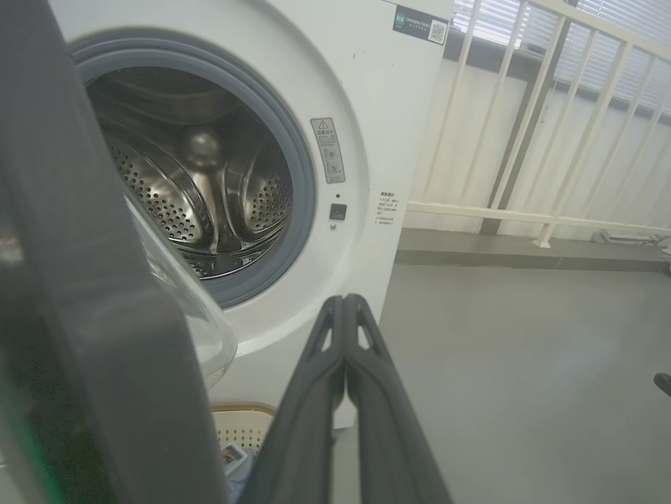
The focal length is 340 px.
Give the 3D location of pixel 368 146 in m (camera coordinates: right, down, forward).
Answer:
(0.039, -0.125, 0.412)

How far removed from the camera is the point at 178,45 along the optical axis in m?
0.33

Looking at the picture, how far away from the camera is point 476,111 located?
1334 millimetres

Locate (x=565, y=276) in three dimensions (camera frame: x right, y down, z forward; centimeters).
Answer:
(102.5, 11.1, 148.9)

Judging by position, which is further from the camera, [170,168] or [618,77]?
[618,77]

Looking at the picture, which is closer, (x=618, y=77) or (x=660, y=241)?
(x=618, y=77)

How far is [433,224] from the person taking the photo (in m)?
1.61

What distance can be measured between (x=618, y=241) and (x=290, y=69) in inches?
79.83

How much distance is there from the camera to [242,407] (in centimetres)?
54.6

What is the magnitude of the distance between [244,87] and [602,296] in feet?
5.17

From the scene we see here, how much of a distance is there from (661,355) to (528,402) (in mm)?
613

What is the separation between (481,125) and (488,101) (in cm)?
9.5

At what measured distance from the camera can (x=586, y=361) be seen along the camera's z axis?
3.166 feet

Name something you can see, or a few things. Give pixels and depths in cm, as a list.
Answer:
- white railing (572, 218): 156.1 cm

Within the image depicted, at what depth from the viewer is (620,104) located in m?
1.33

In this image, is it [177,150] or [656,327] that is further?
[656,327]

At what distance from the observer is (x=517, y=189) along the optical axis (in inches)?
60.33

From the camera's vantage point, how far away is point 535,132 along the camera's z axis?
1398 mm
